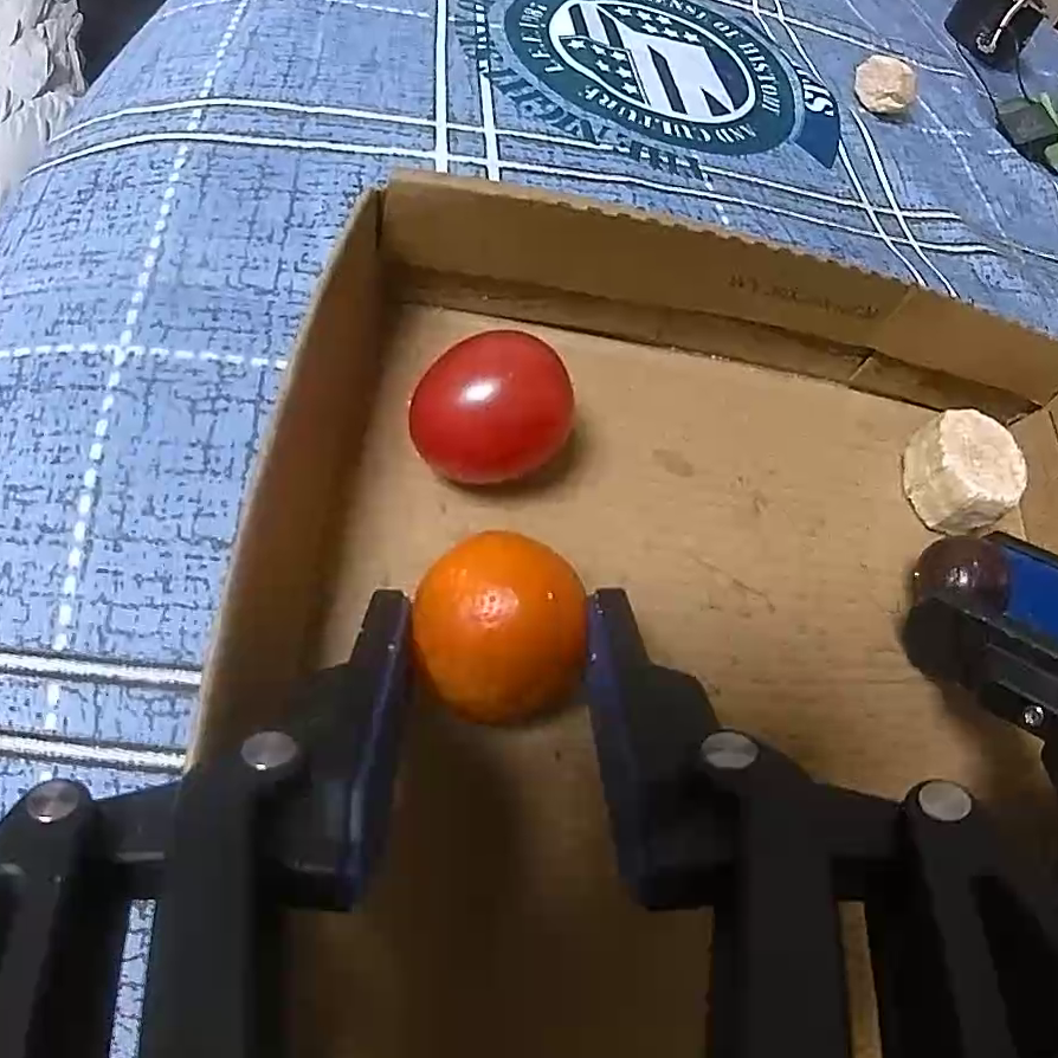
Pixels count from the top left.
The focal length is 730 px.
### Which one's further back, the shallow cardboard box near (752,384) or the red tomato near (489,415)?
The shallow cardboard box.

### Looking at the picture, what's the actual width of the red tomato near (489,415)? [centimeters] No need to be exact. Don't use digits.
Three centimetres.

